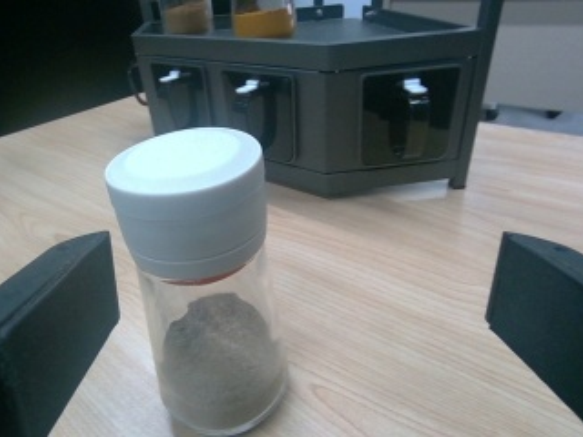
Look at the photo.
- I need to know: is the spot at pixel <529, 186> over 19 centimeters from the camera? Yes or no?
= yes
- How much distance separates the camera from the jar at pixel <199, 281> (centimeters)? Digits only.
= 15.0
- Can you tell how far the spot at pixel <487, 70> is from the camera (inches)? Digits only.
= 13.8
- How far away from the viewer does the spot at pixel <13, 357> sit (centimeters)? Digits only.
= 5.9
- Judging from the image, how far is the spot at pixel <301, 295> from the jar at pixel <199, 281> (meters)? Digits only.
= 0.147
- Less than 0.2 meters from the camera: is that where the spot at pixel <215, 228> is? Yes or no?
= yes
